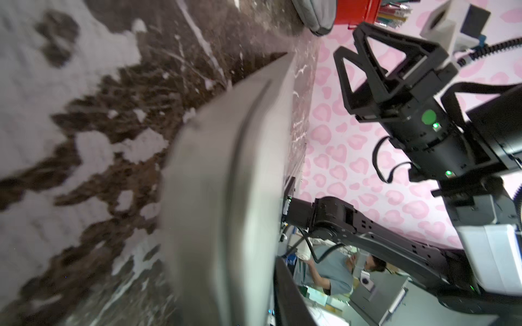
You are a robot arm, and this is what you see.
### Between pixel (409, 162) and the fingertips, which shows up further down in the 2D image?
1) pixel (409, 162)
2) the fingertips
2

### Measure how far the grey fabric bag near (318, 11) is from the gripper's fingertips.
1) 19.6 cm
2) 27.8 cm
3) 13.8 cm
2

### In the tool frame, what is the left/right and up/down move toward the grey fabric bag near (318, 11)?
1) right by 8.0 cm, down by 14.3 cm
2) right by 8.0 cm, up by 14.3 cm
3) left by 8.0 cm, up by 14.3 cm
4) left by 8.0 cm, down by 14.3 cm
2

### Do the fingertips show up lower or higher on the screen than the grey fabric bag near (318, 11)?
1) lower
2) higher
1

